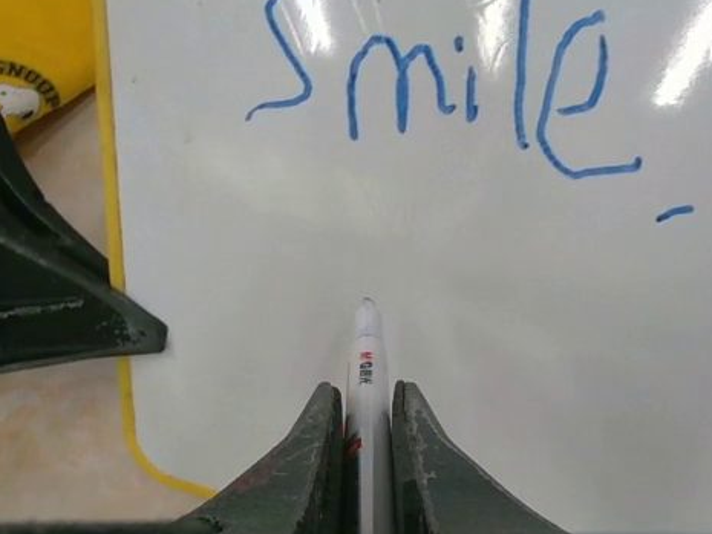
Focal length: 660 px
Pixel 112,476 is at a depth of 13.5 in.
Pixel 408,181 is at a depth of 9.0 in.
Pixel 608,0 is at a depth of 7.6 in.
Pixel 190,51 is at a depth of 9.3 in.
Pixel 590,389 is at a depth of 9.2 in.
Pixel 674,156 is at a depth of 7.9 in.
